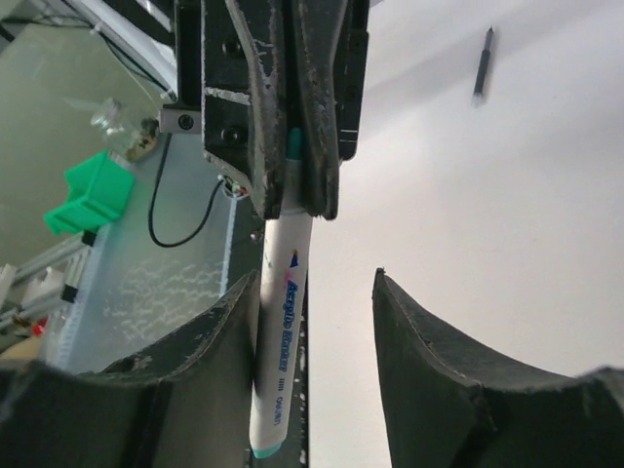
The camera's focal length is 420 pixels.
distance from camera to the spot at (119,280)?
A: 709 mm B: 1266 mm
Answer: A
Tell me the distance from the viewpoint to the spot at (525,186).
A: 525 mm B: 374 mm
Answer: B
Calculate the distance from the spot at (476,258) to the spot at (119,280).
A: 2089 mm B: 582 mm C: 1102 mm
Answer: B
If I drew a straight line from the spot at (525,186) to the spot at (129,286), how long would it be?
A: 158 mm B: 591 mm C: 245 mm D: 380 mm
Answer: B
